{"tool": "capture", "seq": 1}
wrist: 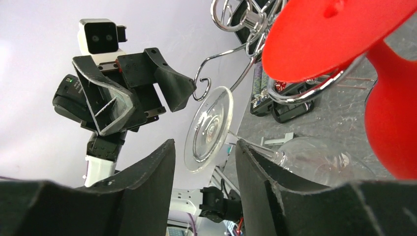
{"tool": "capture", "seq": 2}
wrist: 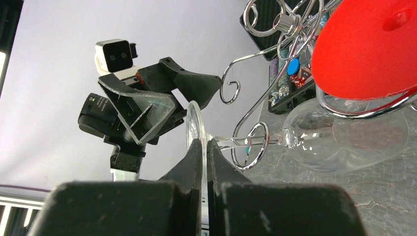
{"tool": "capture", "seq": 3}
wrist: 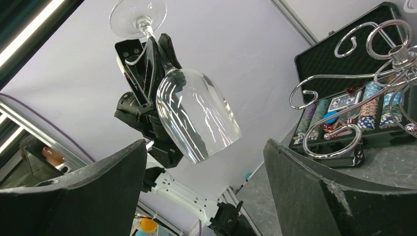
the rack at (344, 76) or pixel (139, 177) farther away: the rack at (344, 76)
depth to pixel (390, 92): 52 centimeters
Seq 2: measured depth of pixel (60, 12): 73 centimeters
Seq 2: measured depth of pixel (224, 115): 92 centimeters
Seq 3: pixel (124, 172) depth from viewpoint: 11 centimeters
